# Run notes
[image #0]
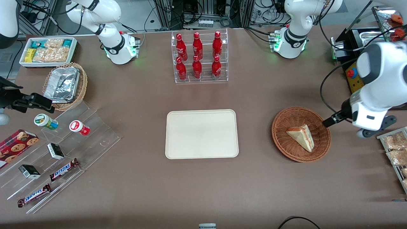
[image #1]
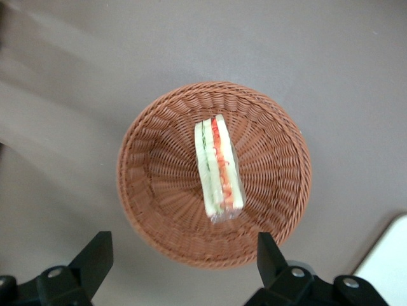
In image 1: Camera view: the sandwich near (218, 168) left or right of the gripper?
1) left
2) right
2
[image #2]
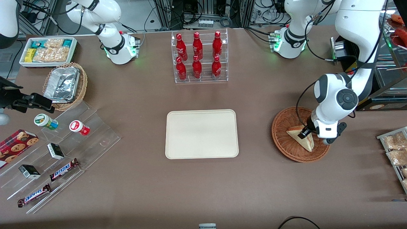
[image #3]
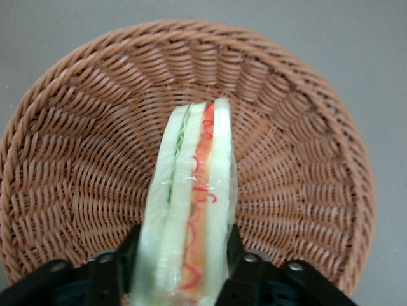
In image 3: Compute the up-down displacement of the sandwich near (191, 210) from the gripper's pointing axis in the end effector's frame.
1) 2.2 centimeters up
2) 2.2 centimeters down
1
